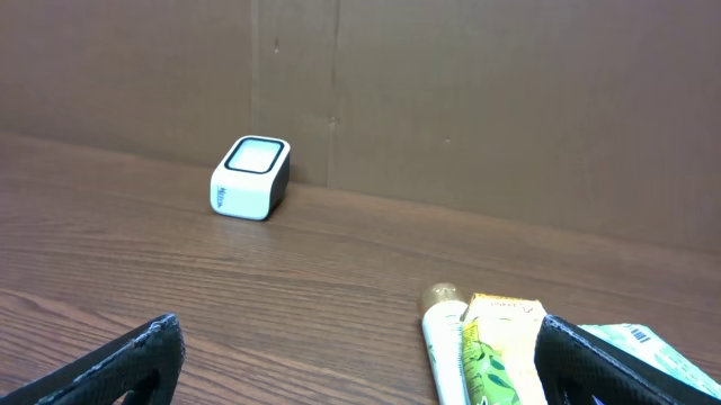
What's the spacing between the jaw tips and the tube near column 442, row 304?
10 in
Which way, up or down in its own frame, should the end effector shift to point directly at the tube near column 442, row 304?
down
